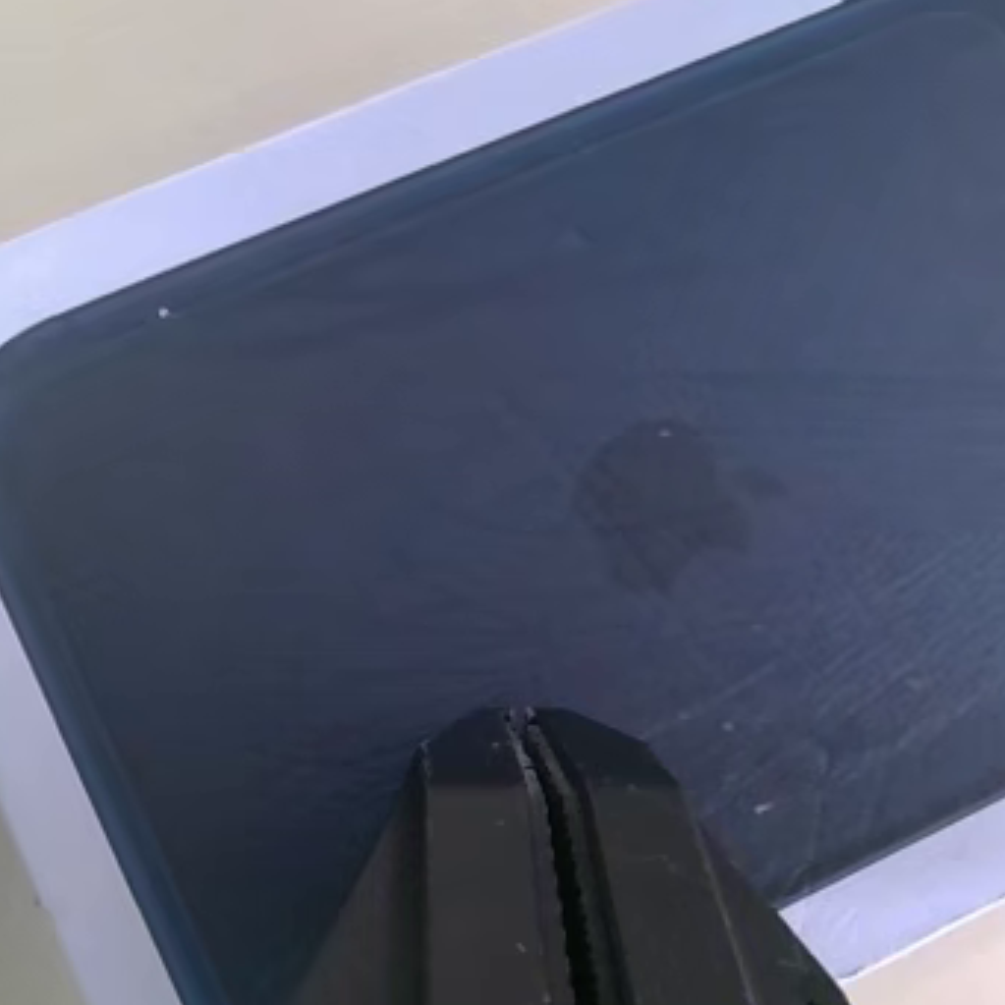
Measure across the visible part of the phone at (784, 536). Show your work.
Real size ≈ 7.1 cm
Endpoints: (610, 102), (906, 841)
Apparent size = sqrt((906 - 610)^2 + (841 - 102)^2) = 796 px
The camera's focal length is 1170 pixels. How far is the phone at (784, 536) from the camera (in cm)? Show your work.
Distance from the camera = focal length * real size / apparent size = 1170 * 7.1 / 796 = 10.4 cm
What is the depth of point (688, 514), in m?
0.103
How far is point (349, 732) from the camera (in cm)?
9.8
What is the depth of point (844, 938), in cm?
10.1
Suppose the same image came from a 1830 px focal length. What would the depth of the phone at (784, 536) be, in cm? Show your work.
Distance from the camera = focal length * real size / apparent size = 1830 * 7.1 / 796 = 16.3 cm
